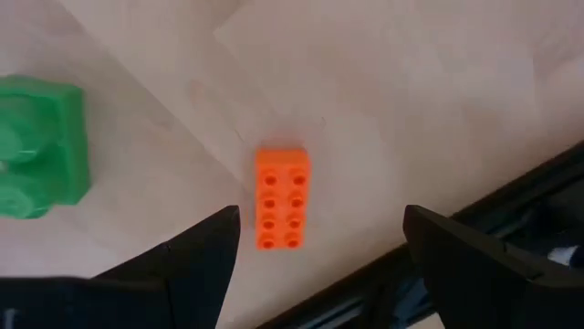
With y measured upward from the image's bottom edge, which of the green block at (38, 146) or the orange block at (282, 198) comes first when sorting by y ascending?

The orange block.

Which side of the image has the green block at (38, 146) in it, right or left?

Left.

Trimming the image from the bottom edge upward, which of the orange block at (282, 198) or the green block at (38, 146) stays visible longer?

The green block.

